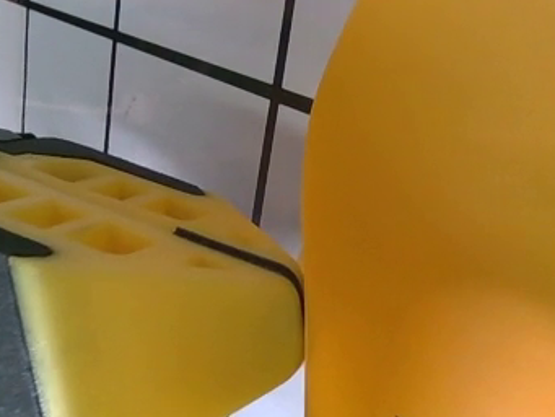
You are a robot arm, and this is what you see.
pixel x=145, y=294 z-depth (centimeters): 8.7
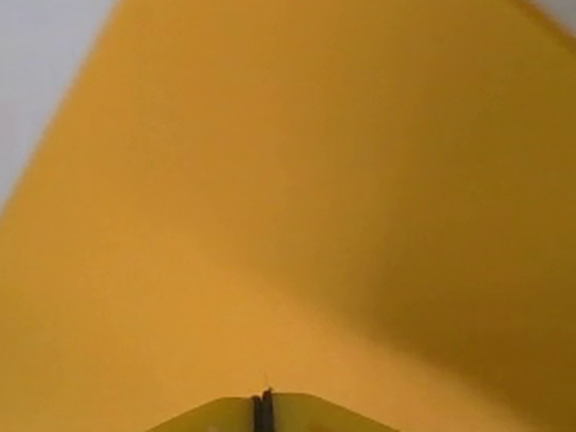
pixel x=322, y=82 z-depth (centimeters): 10.6
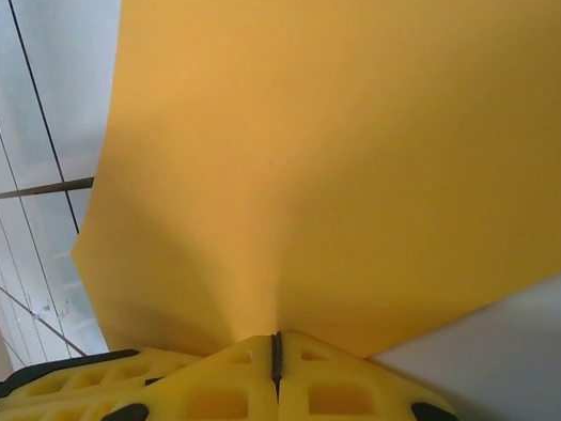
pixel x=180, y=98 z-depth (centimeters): 9.7
